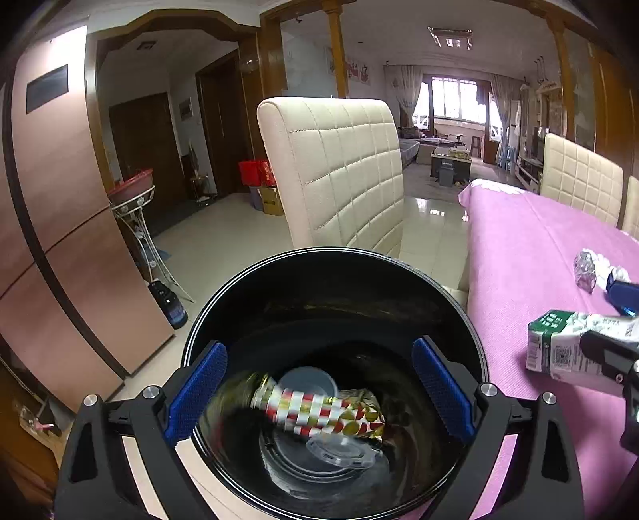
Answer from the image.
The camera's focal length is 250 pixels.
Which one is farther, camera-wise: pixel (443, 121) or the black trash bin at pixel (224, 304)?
Pixel (443, 121) is the farther one.
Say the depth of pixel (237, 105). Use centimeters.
Depth: 255.9 centimeters.
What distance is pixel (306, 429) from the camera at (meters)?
Depth: 0.245 meters.
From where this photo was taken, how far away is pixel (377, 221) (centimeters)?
It's 50.8 centimeters away.
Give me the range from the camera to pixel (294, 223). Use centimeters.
I'd say 32.1 centimeters.
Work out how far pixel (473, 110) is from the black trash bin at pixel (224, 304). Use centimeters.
Approximately 617.5 centimeters.
